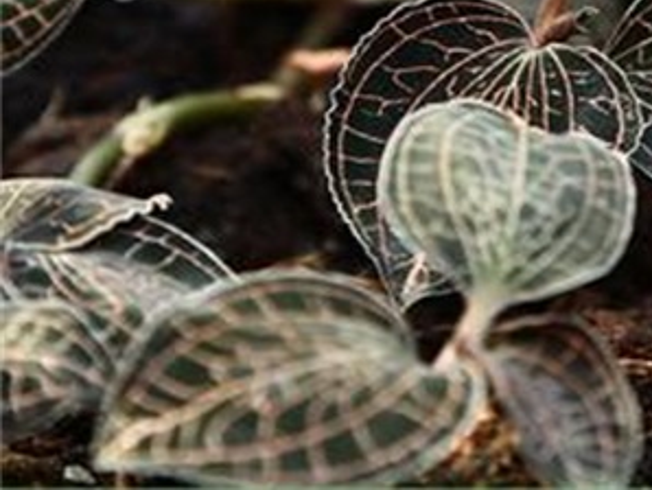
Question: How far from the camera would you say the pale green stem at 165,125 is, in inches? Round it.
Answer: The pale green stem at 165,125 sits about 17 inches away.

Question: depth from camera for pixel 567,178
Give it in inches. Round it.
Answer: 13 inches or so.

Question: How far does pixel 587,235 lie from the point of view of this shot, in inches? Round it.
Answer: 13 inches from the camera.

Question: Which one is farther, camera-wise: pixel 528,92 or pixel 303,152?
Answer: Pixel 303,152.

